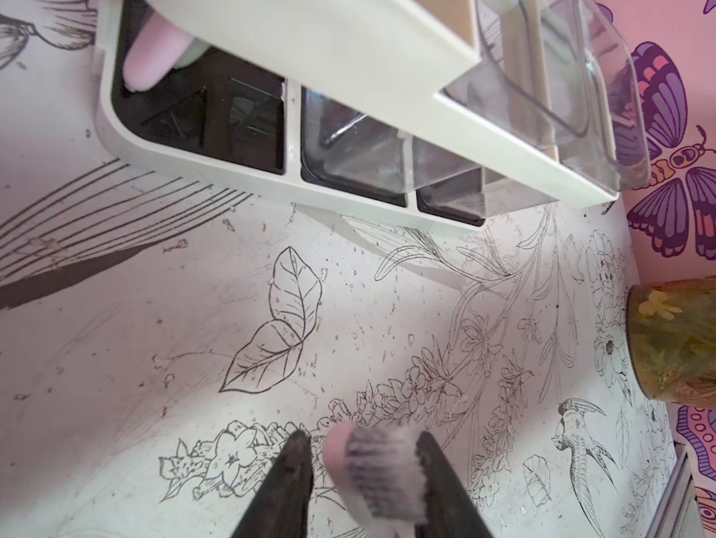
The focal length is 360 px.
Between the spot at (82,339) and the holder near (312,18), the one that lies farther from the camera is the spot at (82,339).
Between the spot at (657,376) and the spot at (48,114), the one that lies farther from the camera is the spot at (657,376).
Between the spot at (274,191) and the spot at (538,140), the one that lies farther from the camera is the spot at (274,191).
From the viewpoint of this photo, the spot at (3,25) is 5 inches away.
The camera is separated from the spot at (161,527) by 5 inches.
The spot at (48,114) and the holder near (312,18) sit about 4 inches from each other.
